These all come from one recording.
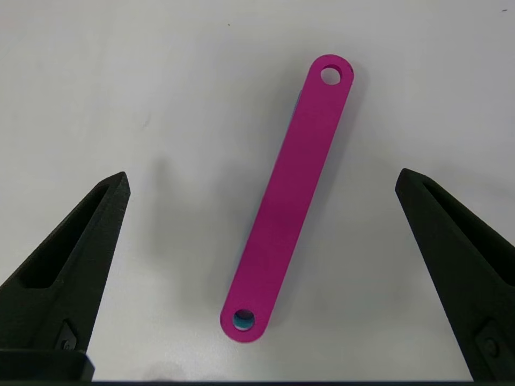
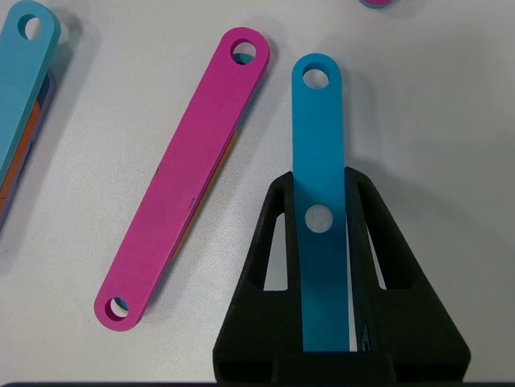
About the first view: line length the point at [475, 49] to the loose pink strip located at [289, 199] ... 4.7 in
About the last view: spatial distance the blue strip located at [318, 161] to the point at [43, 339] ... 5.7 in
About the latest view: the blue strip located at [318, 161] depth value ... 4.9 in
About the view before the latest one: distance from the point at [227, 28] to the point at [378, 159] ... 3.8 in
